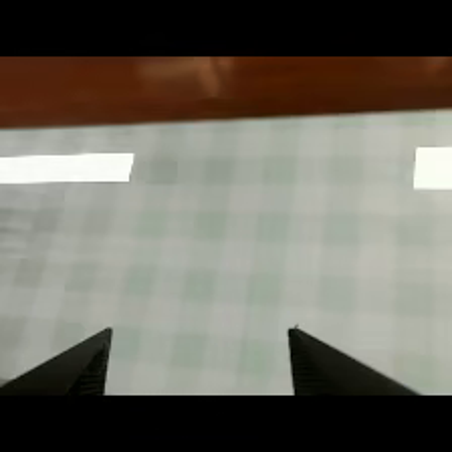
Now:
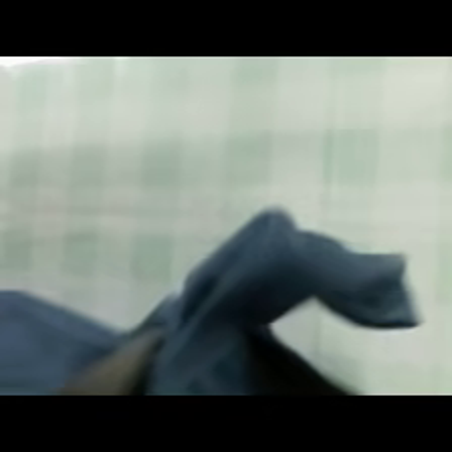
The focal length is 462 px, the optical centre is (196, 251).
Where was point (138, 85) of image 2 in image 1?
[143, 169]
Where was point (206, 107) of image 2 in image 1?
[190, 187]
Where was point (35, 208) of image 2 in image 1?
[48, 241]
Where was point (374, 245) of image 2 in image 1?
[291, 274]
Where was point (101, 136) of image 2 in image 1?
[112, 197]
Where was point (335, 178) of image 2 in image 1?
[270, 235]
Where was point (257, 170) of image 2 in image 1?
[220, 226]
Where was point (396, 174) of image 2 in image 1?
[305, 235]
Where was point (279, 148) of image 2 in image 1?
[236, 215]
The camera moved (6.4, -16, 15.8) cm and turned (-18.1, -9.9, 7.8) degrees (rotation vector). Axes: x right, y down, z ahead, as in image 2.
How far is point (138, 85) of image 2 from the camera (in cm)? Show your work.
Match in image 1: (143, 169)
Lens distortion: small
Corrected for the turn = (143, 169) rotated by (18.1, 9.9, -7.8) degrees = (200, 9)
Shift in y = 9 - 85 = -76 px
Pixels from centre = 9 - 251 = -242 px
Depth = (focal length × move down - pixels from centre × move ahead) / shift = (462 × (-16) - (-242) × 15.8) / (-76) = (-7392 - (-3823.6)) / (-76) = -3568.4 / (-76) = 47.0 cm
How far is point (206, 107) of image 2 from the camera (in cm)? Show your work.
Match in image 1: (190, 187)
Lens distortion: small
Corrected for the turn = (190, 187) rotated by (18.1, 9.9, -7.8) degrees = (254, 20)
Shift in y = 20 - 107 = -87 px
Pixels from centre = 20 - 251 = -231 px
Depth = (focal length × move down - pixels from centre × move ahead) / shift = (462 × (-16) - (-231) × 15.8) / (-87) = (-7392 - (-3649.8)) / (-87) = -3742.2 / (-87) = 43.0 cm
